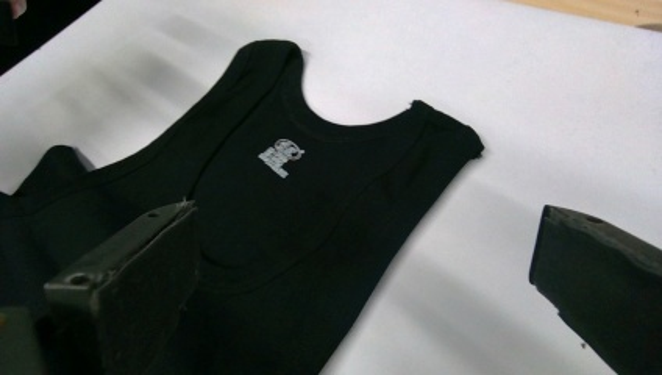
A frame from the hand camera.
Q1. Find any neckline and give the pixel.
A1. (355, 133)

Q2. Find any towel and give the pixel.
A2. No towel in this image

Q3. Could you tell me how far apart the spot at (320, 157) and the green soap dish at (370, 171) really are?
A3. Not in the image

